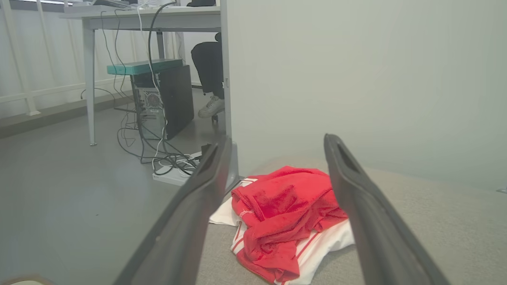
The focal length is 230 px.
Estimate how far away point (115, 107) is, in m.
2.33
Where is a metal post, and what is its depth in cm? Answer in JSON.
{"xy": [30, 97], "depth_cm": 171.0}
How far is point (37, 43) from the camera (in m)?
1.71
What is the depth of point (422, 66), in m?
0.67
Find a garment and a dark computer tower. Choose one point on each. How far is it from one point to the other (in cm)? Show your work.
Garment: at (326, 241), depth ~ 29.5 cm
Dark computer tower: at (173, 78), depth ~ 163.8 cm
Offset in the image plane ~ 95.6 cm
Depth offset = 163.8 - 29.5 = 134.3 cm
Straight-line distance = sqrt(offset in the image plane**2 + depth offset**2) = sqrt(95.6**2 + 134.3**2) = 164.9 cm
